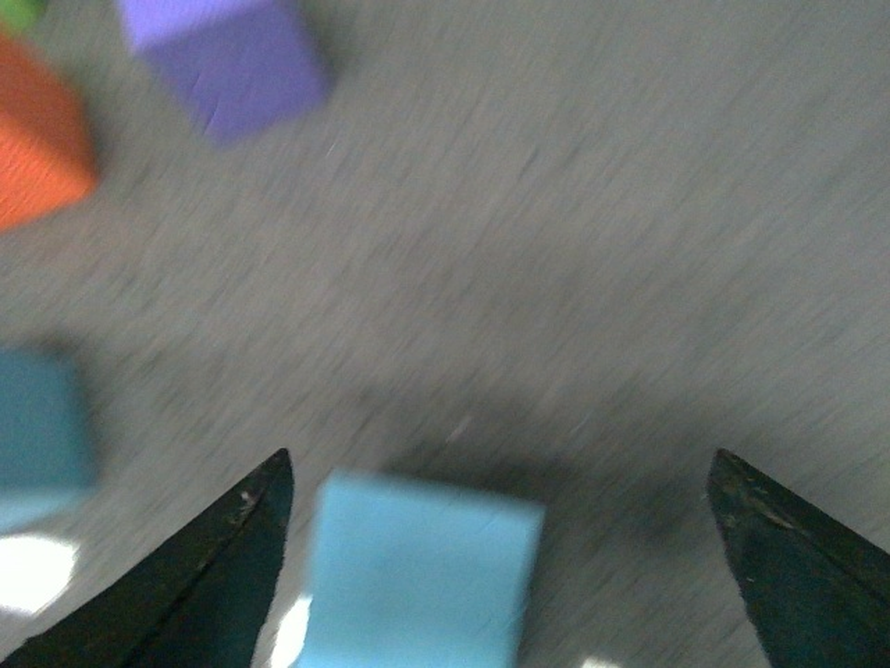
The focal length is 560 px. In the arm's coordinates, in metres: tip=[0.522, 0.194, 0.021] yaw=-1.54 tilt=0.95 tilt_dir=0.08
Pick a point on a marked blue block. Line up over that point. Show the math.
Marked blue block: pixel (422, 567)
Where the gripper would land: (485, 504)
Gap right in the image ≈ -0.016 m
Gap up in the image ≈ -0.015 m
Image right, in the arm's axes = (cos(yaw), sin(yaw)) = (cos(-1.54), sin(-1.54)) = (0.031, -1.000)
Image up, in the arm's axes = (-sin(yaw), cos(yaw)) = (1.000, 0.031)
Move = gap right × image right + gap up × image up = -0.016 × (0.031, -1.000) + (-0.015) × (1.000, 0.031) = (-0.015, 0.016) m
Goal = tip + move = (0.522, 0.194) + (-0.015, 0.016) = (0.507, 0.210) m
Distance to move = √((-0.015)² + 0.016²) = 0.022 m
Lined up already (within 0.02 m)? 0.022 ≥ 0.02, so no
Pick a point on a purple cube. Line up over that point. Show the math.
Purple cube: pixel (239, 59)
Where the gripper would land: (485, 504)
Gap right in the image ≈ -0.100 m
Gap up in the image ≈ 0.177 m
Image right, in the arm's axes = (cos(yaw), sin(yaw)) = (cos(-1.54), sin(-1.54)) = (0.031, -1.000)
Image up, in the arm's axes = (-sin(yaw), cos(yaw)) = (1.000, 0.031)
Move = gap right × image right + gap up × image up = -0.100 × (0.031, -1.000) + 0.177 × (1.000, 0.031) = (0.174, 0.105) m
Goal = tip + move = (0.522, 0.194) + (0.174, 0.105) = (0.696, 0.299) m
Distance to move = √(0.174² + 0.105²) = 0.203 m
Lined up already (within 0.02 m)? 0.203 ≥ 0.02, so no
